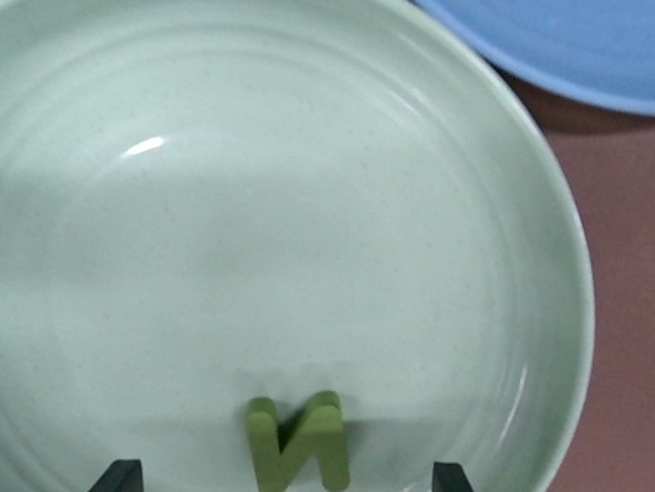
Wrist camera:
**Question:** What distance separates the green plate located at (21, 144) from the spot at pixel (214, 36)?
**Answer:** 0.061 m

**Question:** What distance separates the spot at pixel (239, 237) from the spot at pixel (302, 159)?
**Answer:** 0.028 m

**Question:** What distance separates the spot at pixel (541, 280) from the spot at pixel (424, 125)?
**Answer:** 0.051 m

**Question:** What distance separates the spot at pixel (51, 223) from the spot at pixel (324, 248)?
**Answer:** 0.078 m

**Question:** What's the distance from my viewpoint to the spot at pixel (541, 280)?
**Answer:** 0.153 m

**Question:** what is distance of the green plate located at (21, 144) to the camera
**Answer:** 0.157 m

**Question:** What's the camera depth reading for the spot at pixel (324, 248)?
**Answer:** 0.165 m

